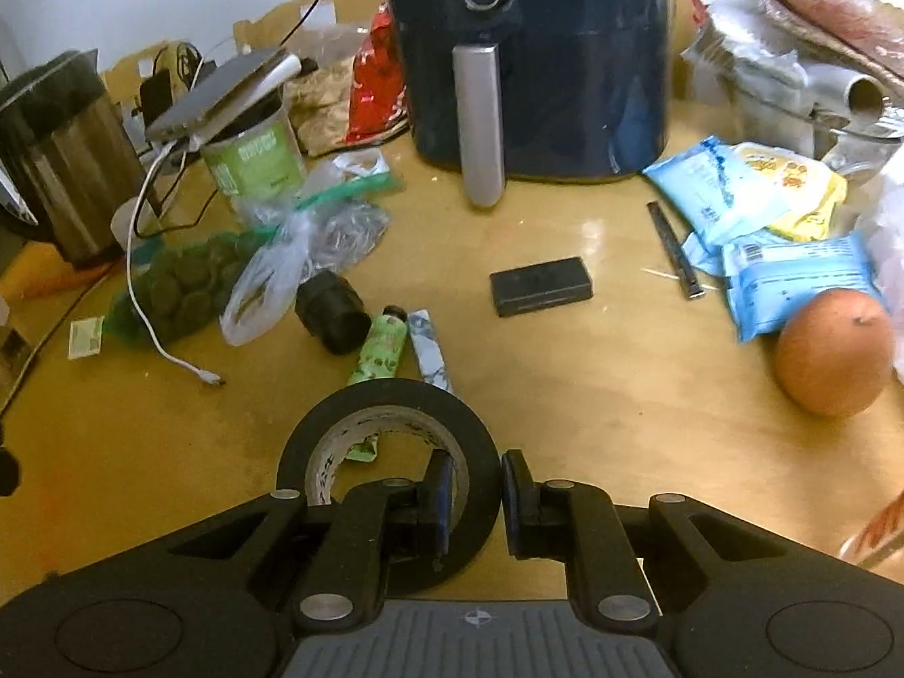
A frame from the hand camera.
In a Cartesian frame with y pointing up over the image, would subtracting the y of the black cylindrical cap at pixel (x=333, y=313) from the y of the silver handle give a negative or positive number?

Positive

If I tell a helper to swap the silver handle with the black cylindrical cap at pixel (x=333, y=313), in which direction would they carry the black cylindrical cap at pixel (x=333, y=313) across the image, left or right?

Right

